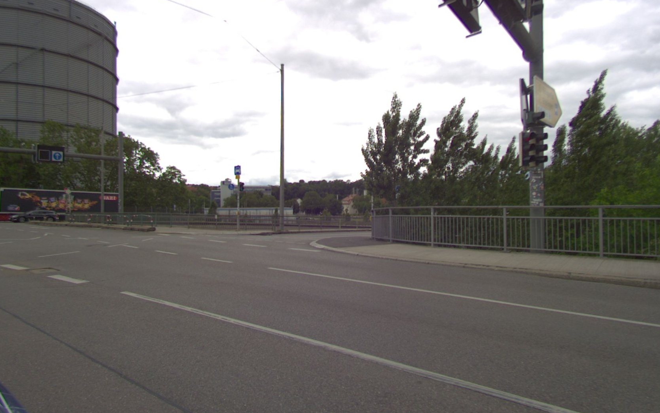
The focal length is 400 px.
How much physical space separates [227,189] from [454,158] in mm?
13788

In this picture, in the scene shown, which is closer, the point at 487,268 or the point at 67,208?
the point at 487,268

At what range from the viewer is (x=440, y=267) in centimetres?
989

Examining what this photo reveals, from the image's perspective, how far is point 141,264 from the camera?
34.2 ft

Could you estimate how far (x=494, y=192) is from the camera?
86.9 ft

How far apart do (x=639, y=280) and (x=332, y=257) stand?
7132 mm

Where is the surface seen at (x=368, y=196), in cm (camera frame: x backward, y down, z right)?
(-1788, -44, 173)

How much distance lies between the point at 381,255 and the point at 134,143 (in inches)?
2268

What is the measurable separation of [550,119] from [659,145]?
6093 centimetres

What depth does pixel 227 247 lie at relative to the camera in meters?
15.8

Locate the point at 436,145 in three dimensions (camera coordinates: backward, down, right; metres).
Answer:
(-21.72, -3.25, 5.76)

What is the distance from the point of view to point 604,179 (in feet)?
65.2

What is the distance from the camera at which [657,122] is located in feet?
183

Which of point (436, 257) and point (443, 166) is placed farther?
point (443, 166)

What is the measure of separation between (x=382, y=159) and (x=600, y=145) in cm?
1123

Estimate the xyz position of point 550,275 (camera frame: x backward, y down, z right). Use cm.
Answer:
(-850, 139, 458)

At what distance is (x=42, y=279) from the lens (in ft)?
27.1

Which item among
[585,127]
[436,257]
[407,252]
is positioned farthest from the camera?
[585,127]

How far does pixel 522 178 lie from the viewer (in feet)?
99.3

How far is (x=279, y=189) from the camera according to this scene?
1110 inches

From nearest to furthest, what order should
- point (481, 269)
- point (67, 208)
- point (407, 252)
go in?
1. point (481, 269)
2. point (407, 252)
3. point (67, 208)

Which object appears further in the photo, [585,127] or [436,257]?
[585,127]

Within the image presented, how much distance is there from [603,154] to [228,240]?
61.0ft
